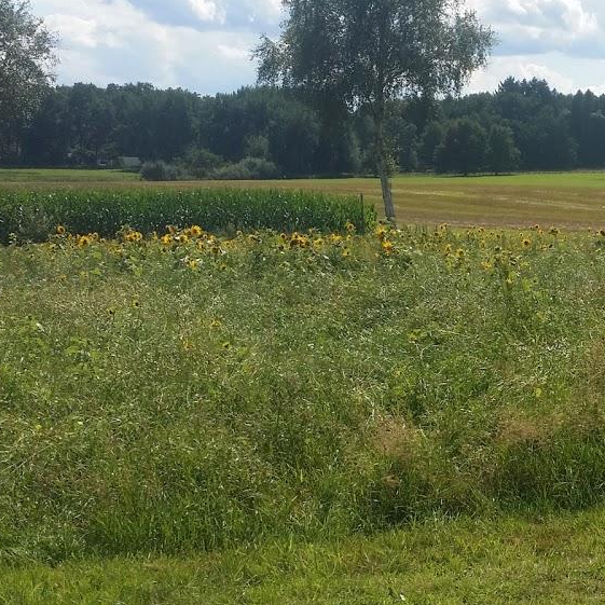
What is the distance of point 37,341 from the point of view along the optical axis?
761 cm

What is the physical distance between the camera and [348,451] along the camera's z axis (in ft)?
19.7

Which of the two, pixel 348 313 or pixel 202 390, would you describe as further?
pixel 348 313

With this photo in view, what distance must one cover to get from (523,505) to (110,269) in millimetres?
6573

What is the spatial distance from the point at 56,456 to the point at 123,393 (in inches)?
36.0

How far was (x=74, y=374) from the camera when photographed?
681 cm

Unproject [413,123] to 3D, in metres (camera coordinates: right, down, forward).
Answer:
(3.01, -4.85, 27.50)

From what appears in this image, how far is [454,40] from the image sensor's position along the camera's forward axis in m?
25.5

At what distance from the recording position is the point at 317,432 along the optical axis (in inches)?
245

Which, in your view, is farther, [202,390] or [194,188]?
[194,188]

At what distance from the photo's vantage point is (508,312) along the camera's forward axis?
855 cm

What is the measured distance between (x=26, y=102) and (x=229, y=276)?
1647 centimetres

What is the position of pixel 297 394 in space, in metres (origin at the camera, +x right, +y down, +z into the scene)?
(-0.04, 0.59, 6.63)

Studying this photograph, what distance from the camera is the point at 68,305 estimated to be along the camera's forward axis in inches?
339

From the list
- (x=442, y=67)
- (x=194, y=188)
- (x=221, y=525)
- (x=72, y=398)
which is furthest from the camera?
(x=194, y=188)

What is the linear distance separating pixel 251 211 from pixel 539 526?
24619mm

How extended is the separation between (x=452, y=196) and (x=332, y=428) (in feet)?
165

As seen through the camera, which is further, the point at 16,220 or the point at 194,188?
the point at 194,188

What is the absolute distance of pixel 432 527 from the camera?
5.42 m

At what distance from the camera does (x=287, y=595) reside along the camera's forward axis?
4508mm

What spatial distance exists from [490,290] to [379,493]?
3.87 metres

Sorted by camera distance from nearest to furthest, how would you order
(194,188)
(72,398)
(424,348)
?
(72,398) < (424,348) < (194,188)

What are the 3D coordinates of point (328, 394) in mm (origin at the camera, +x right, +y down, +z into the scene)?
(168, 596, 6689)
